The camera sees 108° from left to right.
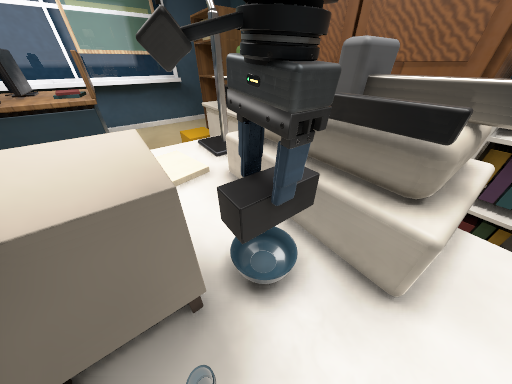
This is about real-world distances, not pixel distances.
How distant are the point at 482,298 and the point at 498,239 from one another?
3.616 feet

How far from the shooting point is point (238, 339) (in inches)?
10.35

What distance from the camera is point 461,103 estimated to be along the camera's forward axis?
29.1cm

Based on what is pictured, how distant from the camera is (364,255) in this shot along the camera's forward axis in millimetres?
317

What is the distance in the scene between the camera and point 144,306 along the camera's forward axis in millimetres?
209

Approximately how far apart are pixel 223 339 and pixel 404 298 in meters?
0.295

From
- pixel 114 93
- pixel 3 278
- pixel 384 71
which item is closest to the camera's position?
pixel 3 278

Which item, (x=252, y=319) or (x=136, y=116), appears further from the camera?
(x=136, y=116)

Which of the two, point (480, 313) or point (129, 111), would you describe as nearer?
point (480, 313)

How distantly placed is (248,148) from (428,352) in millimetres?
360

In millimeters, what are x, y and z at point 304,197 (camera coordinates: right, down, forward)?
(67, 8, 259)

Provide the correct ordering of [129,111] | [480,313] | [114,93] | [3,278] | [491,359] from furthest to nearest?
[129,111] > [114,93] > [480,313] > [491,359] > [3,278]

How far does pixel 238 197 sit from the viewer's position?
0.689 ft

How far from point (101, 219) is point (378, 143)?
35.2cm

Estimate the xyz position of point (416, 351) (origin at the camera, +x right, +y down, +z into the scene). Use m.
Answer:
(0.216, 0.214, 0.251)

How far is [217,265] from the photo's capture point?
0.359m

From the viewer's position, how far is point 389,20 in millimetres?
913

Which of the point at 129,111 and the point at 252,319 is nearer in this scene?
the point at 252,319

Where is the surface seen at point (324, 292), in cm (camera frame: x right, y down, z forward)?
(11.6, 17.0, 31.6)

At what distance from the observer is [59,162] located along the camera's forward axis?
20.6 cm

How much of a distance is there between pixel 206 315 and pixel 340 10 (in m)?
1.548

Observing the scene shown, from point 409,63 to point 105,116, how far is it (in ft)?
14.193

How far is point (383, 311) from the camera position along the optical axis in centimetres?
29.2
